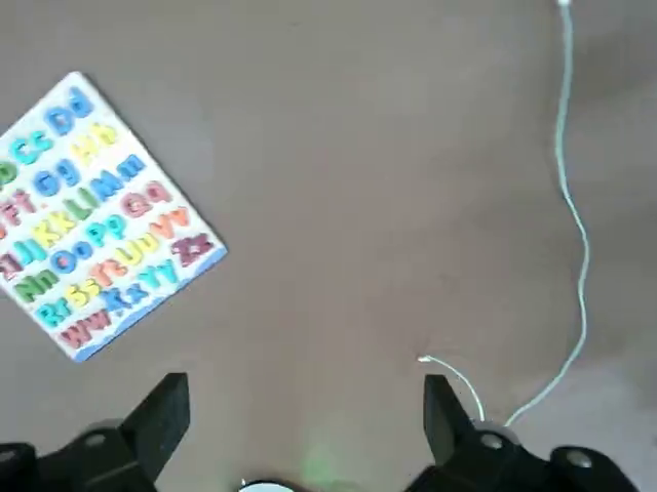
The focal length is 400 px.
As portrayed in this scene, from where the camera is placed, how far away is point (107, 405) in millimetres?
628

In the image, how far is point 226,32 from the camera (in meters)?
0.49

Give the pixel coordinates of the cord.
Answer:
(585, 239)

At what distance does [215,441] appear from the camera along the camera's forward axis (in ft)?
2.13

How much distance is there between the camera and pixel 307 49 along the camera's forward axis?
1.646 ft

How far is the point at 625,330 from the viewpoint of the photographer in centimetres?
60.7

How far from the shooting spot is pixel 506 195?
1.810ft

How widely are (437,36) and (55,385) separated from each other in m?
0.75

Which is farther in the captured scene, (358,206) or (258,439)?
(258,439)

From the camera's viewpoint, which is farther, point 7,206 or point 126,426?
point 7,206

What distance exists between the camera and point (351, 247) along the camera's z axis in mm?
568

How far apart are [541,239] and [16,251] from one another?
748mm

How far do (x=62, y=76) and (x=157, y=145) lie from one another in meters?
0.14

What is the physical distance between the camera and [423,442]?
0.66 metres

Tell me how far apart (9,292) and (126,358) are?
0.19 meters

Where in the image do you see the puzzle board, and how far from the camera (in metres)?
[98, 215], 0.549 metres

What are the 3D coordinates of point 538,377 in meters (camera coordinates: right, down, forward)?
(0.330, 0.200, 0.626)

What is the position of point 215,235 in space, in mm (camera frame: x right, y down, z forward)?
(-161, -23, 557)

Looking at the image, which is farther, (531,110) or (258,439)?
(258,439)
